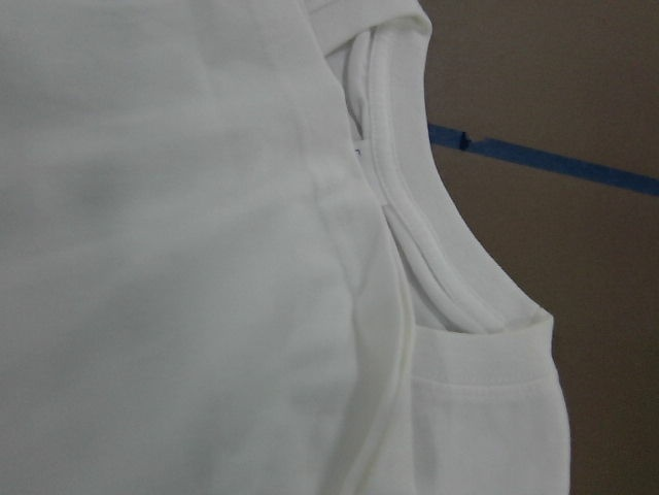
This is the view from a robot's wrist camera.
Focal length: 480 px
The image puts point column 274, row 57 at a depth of 0.203m.
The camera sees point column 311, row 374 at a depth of 0.169m.
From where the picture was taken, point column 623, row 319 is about 0.219m away.
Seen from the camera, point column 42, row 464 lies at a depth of 0.143m.
